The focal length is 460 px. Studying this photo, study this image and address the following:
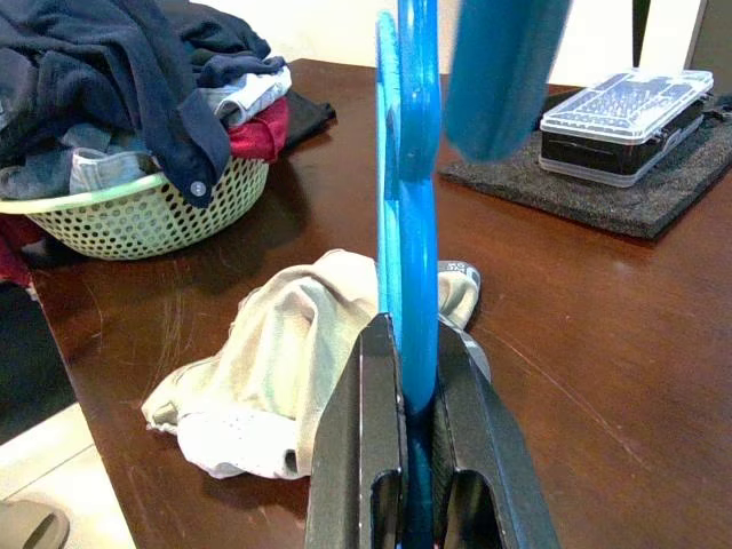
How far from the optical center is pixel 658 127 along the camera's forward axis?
15.03 inches

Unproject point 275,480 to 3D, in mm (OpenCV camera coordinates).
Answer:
(-48, 111, 242)

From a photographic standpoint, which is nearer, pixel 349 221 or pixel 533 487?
pixel 533 487

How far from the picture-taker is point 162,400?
0.865 feet

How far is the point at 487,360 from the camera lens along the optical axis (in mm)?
284

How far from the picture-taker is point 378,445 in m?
0.07

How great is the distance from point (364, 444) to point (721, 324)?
0.30 meters

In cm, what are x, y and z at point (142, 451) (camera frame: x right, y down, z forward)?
(-13.4, 10.9, 27.4)

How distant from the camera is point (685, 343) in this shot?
26.9 centimetres

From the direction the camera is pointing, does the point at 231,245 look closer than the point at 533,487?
No

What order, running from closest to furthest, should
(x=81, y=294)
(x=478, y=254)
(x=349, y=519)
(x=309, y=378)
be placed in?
1. (x=349, y=519)
2. (x=309, y=378)
3. (x=478, y=254)
4. (x=81, y=294)

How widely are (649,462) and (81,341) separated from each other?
15.97 inches

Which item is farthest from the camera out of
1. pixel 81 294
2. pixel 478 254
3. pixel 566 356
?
pixel 81 294

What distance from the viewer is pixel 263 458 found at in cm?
20.3

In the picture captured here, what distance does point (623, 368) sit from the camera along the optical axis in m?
0.26

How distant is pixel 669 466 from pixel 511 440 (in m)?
0.20

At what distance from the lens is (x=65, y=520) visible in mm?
1048

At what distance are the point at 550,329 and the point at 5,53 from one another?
1.418ft

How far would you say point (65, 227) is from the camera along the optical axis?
15.77 inches

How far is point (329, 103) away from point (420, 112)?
732 millimetres

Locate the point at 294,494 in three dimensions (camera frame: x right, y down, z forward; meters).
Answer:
(-0.037, 0.115, 0.235)

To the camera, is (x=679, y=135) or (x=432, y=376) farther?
(x=679, y=135)

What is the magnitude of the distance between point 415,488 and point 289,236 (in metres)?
0.39
